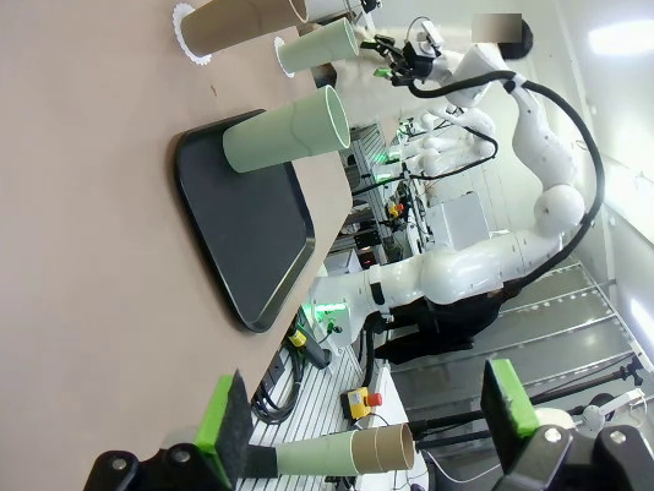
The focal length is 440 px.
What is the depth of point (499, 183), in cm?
536.3
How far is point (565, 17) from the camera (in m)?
3.669
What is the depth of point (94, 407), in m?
0.268
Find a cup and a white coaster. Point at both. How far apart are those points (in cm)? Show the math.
Cup: pixel (308, 126), depth ≈ 53.4 cm
White coaster: pixel (183, 10), depth ≈ 53.3 cm
Difference across the image ≈ 25.5 cm
Depth difference = 53.4 - 53.3 = 0.1 cm
Straight-line distance = √(difference across the image² + depth difference²) = √(25.5² + 0.1²) = 25.5 cm
